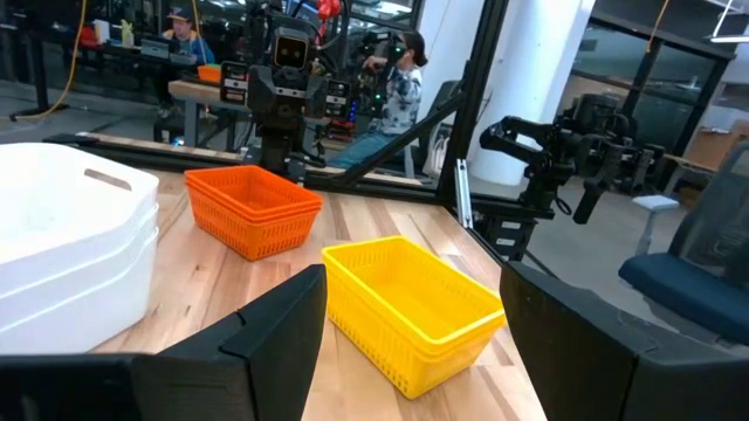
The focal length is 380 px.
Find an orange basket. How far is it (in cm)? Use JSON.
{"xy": [259, 240], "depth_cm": 44.6}
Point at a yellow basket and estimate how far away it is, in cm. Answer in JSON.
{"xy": [399, 282], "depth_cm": 42.7}
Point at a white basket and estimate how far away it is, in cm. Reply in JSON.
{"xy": [71, 326], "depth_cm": 27.0}
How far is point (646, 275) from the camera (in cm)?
165.1
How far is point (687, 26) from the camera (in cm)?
463.4
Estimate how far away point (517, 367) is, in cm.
38.1
